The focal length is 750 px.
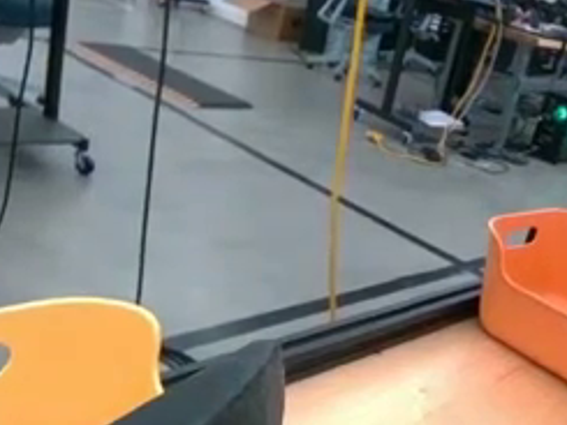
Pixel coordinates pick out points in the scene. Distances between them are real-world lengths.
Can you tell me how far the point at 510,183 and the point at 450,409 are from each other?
344.6 cm

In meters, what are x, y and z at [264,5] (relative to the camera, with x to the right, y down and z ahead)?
(-0.101, -1.390, 5.170)

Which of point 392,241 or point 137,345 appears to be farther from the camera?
point 392,241

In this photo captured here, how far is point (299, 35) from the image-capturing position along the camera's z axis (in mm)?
5308

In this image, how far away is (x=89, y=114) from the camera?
3.519m

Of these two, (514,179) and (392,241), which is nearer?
(392,241)

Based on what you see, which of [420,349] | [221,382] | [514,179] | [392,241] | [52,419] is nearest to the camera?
[221,382]

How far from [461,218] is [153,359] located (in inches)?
114.21

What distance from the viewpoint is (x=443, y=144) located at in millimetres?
3896

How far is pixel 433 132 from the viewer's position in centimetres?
394.6

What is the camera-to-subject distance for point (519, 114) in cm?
409.3

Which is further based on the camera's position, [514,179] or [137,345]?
[514,179]

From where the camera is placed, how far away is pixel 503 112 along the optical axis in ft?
12.739

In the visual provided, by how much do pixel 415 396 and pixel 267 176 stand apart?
274.1 cm

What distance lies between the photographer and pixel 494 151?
4.054 m

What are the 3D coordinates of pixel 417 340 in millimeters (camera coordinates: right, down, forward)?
(92, 88, 504)

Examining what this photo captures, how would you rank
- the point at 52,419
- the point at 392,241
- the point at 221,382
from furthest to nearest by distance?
the point at 392,241
the point at 52,419
the point at 221,382

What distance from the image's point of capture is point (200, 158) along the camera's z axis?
3217 millimetres

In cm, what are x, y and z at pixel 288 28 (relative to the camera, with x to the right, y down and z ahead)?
(5.3, -126.7, 527.7)

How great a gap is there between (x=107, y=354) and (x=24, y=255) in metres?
2.007

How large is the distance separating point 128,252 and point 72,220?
0.869 ft

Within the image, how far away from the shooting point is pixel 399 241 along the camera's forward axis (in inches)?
110.92

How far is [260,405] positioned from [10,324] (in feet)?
0.748
